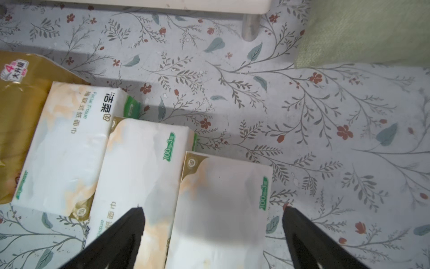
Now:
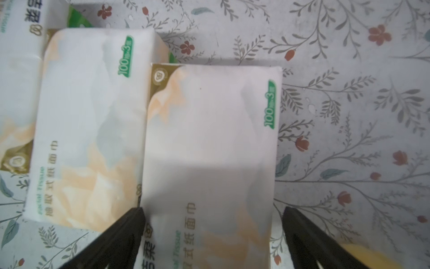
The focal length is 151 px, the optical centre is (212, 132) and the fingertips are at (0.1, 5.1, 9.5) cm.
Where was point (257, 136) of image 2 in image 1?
[253, 216]
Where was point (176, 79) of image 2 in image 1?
[203, 167]
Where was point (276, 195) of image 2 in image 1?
[267, 249]
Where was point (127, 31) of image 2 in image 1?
[171, 127]
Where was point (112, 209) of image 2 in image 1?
[150, 258]
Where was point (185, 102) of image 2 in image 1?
[207, 186]
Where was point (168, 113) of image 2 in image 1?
[195, 191]
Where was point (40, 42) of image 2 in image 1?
[108, 125]
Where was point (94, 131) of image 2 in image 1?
[143, 199]
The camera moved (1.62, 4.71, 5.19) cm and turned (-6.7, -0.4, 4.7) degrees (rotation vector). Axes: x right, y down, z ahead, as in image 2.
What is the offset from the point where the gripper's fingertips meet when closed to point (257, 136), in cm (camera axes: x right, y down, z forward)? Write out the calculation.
Match in image 1: (253, 216)
Lens distortion: small, but non-square pixels can throw off triangulation
Depth by eye ≈ 9.0 cm
Right of the camera = (x - centre x) · depth / focal length = (257 - 212) · 9.0 / 151 = 2.7 cm
Down from the camera = (y - centre y) · depth / focal length = (136 - 132) · 9.0 / 151 = 0.2 cm
Offset = (right, down, depth) - fingertips = (2.7, 0.2, 9.0) - (0.1, 5.1, 9.5) = (2.6, -4.9, -0.5) cm
If I closed now, would that point be between the fingertips? no
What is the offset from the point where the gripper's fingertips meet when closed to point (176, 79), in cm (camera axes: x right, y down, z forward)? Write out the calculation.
Match in image 1: (203, 167)
Lens distortion: small
With the camera's turn undone = (203, 167) rotated by (6.7, 0.4, -4.7) degrees = (206, 149)
Shift in y = 149 - 79 = 70 px
Pixels from centre = 149 - 132 = 17 px
Depth = (focal length · move down - pixels from centre · move ahead) / shift = (151 · 4.71 - 17 · 5.19) / 70 = (711.21 - 88.23) / 70 = 622.98 / 70 = 8.9 cm
Right of the camera ≈ -2.1 cm
Down from the camera ≈ -2.9 cm
Offset = (right, down, depth) - fingertips = (-2.1, -2.9, 8.9) - (0.1, 5.1, 9.5) = (-2.2, -8.0, -0.6) cm
If I closed now, would that point be between the fingertips? no
